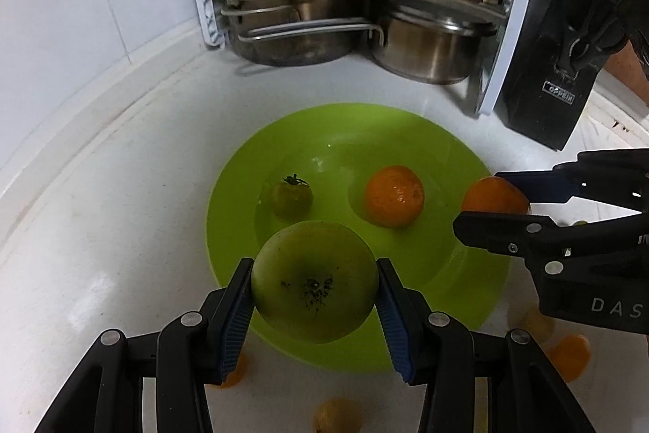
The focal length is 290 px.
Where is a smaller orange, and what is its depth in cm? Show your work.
Pixel: (394, 195)
Edges: (394, 165), (394, 227)
Apparent size = 227 - 165 = 62 px
Real size ≈ 4.0 cm
Distance = focal length * real size / apparent size = 290 * 4.0 / 62 = 18.7 cm
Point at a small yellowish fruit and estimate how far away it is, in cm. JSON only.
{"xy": [338, 420], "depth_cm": 10.9}
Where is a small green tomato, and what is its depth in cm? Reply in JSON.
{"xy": [291, 195], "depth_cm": 18.9}
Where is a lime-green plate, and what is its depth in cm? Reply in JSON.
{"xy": [416, 136], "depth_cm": 23.9}
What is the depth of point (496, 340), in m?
0.063
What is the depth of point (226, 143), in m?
0.262
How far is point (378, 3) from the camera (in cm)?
28.9
